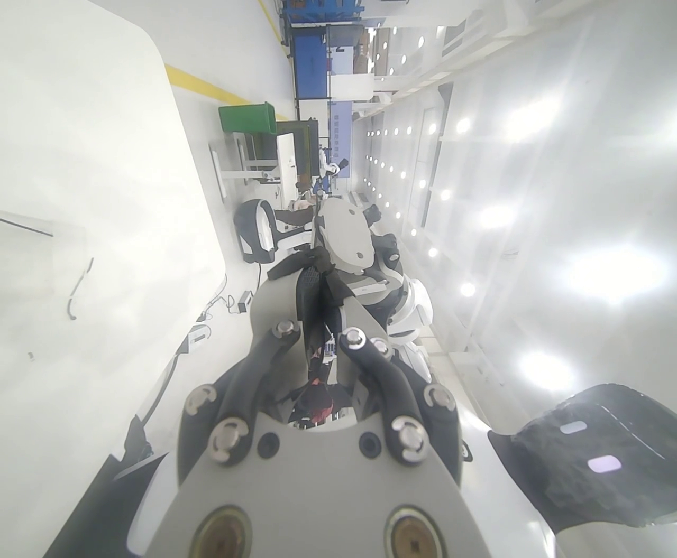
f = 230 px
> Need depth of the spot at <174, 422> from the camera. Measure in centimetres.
About 148.2 centimetres.
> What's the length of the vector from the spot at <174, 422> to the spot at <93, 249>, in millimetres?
Looks like 1589 millimetres.
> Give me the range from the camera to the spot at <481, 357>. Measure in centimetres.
Maybe 479.3 centimetres.
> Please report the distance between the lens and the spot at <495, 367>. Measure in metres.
The depth is 4.526 metres.
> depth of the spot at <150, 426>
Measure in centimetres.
Close to 131.7 centimetres.
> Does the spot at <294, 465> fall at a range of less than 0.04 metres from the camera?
No
